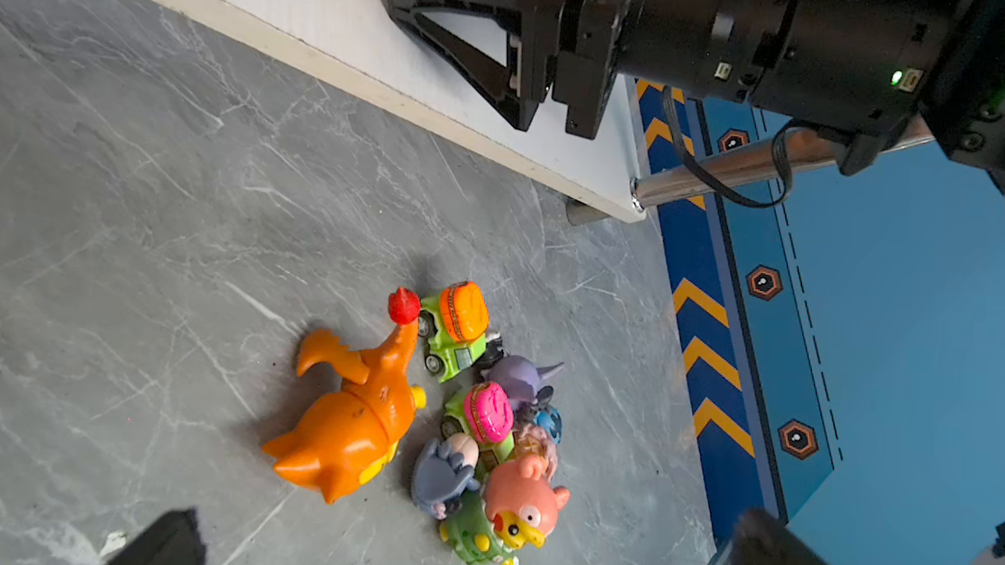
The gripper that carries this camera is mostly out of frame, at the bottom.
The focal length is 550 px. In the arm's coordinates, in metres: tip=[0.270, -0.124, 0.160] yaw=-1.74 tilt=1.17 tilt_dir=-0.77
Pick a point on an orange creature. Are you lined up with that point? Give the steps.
Orange creature: pixel (342, 443)
Going straight down, the gripper lands at: (82, 515)
Gap right in the picture ≈ 0.074 m
Gap up in the picture ≈ 0.022 m
Picture right, in the arm's axes = (cos(yaw), sin(yaw)) = (cos(-1.74), sin(-1.74)) = (-0.168, -0.986)
Picture up, in the arm's axes = (-sin(yaw), cos(yaw)) = (0.986, -0.168)
Move = gap right * picture right + gap up * picture up = 0.074 * (-0.168, -0.986) + 0.022 * (0.986, -0.168) = (0.009, -0.077) m
Target = tip + move = (0.270, -0.124) + (0.009, -0.077) = (0.279, -0.201) m
Distance to move = sqrt(0.009^2 + (-0.077)^2) = 0.078 m
Lined up (within 0.02 m)? 0.078 >= 0.02, so no
